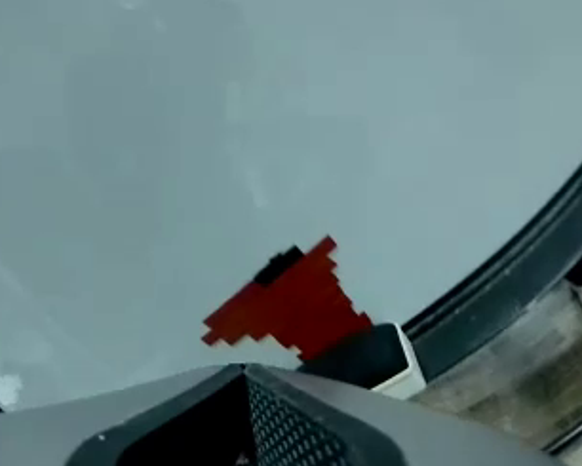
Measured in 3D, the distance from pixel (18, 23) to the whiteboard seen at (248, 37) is 16.0 centimeters.
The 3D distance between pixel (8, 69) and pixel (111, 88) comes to 9.1 centimeters.
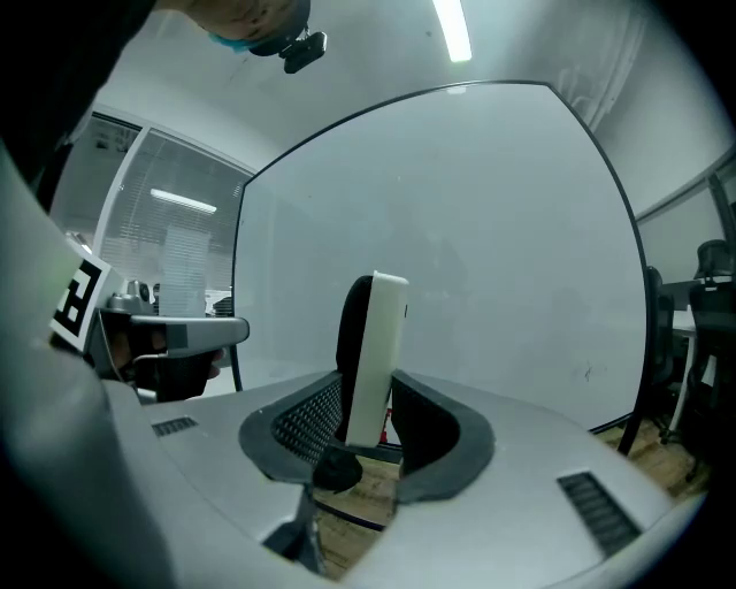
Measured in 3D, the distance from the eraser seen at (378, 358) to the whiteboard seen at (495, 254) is 27.1 centimeters.
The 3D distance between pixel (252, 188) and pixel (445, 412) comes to 83.3 centimeters.
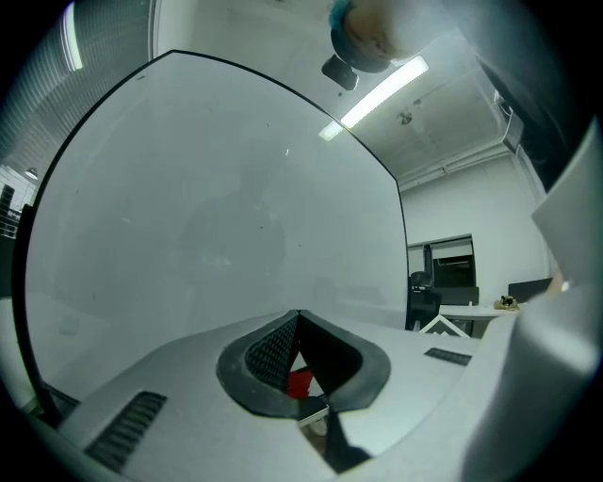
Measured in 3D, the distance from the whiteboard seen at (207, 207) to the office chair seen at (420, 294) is 200.7 centimeters.
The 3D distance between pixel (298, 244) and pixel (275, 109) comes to 32.5 centimeters.
